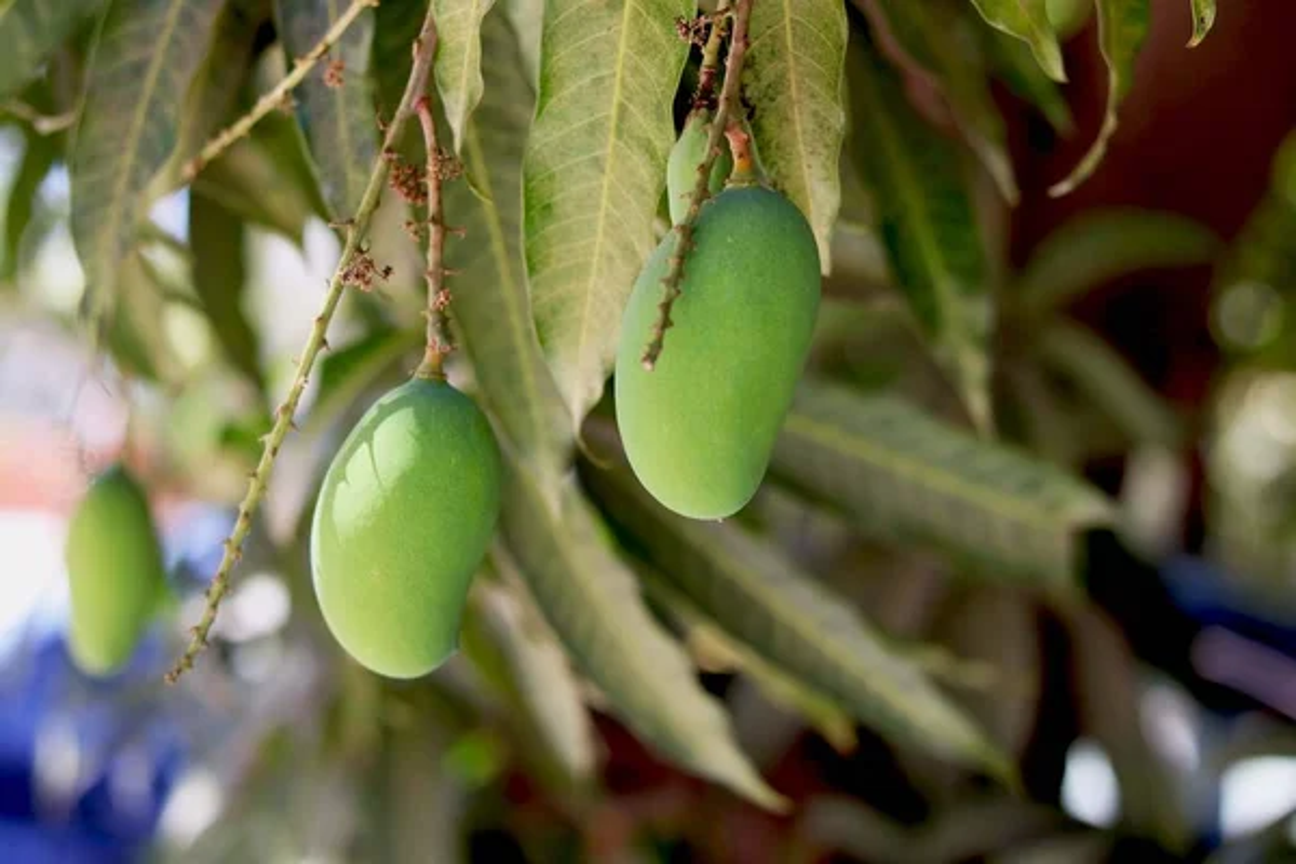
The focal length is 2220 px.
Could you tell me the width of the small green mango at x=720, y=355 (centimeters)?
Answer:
5.3 cm
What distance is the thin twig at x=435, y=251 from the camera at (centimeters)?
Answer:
71.0 cm
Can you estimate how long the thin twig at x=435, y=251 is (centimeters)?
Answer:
9.4 cm
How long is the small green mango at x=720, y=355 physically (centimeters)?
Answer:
9.8 cm
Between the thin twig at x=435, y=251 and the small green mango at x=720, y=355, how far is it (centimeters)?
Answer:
11.4 cm
